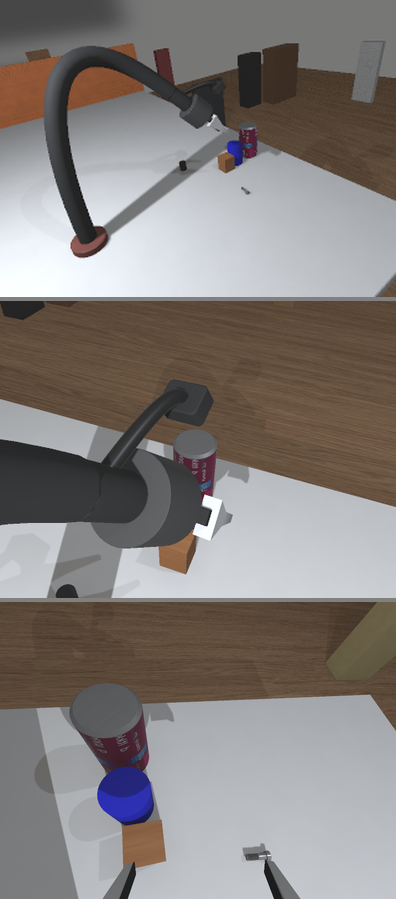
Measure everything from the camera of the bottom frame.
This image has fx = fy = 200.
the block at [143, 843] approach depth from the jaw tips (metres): 0.084
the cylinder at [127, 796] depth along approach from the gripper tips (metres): 0.093
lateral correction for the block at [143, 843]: left
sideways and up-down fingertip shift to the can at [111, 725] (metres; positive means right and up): -0.079, +0.064
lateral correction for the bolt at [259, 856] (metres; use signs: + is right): +0.078
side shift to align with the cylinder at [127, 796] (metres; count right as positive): -0.072
